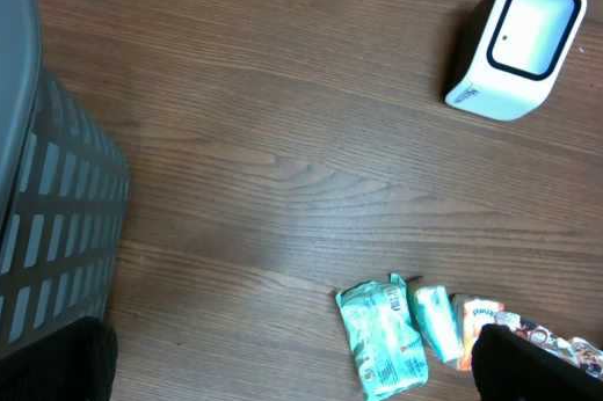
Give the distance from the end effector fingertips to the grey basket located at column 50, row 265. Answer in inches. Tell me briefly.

Close to 6.7 in.

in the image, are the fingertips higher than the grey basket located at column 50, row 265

No.

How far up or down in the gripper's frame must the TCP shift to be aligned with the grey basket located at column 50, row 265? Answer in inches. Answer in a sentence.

The gripper should go 1.8 in down.

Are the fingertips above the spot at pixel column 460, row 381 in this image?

Yes.

